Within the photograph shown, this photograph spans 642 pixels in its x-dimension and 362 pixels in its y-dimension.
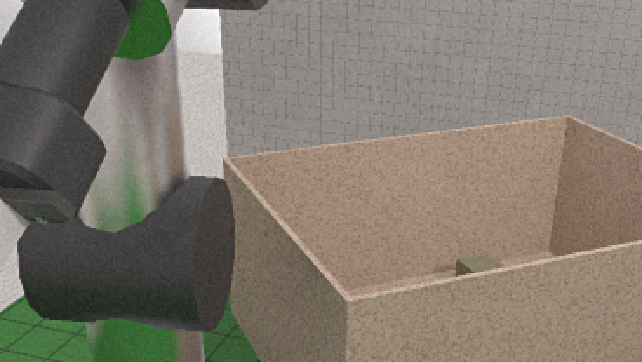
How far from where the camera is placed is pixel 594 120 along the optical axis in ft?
3.73

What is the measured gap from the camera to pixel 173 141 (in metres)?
0.52

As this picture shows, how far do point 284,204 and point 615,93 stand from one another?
54.5cm

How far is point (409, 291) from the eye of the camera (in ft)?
1.77

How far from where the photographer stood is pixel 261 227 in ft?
2.26

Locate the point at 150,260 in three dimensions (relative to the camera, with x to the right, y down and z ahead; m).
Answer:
(-0.107, 0.050, 0.513)

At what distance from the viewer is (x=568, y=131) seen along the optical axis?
0.92 metres

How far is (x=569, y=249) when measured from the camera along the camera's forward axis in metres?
0.94

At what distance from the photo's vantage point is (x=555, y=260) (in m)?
0.58

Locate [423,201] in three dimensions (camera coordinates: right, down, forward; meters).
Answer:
(0.111, 0.022, 0.882)

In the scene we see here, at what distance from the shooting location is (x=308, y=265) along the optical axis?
587 mm

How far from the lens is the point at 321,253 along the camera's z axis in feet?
2.81

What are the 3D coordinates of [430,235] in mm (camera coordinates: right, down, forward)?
(122, 61, 901)
